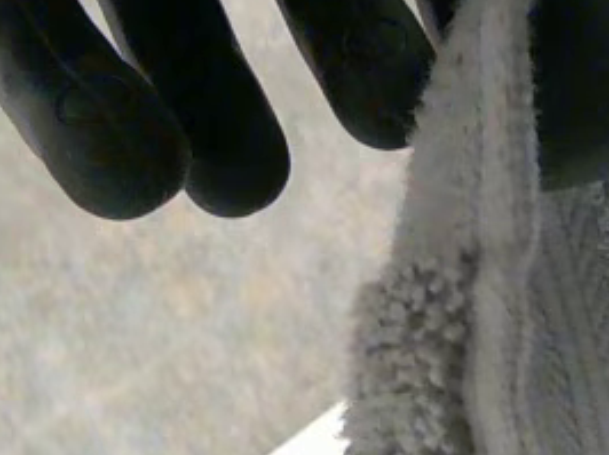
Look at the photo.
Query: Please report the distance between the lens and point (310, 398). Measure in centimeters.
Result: 73.6 cm
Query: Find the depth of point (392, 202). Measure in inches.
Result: 28.8 in
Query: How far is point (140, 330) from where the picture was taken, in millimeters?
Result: 710 mm
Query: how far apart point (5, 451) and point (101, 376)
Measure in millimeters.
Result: 91 mm
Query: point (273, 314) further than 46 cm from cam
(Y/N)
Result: Y
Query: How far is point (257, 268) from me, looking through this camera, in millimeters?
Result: 718 mm
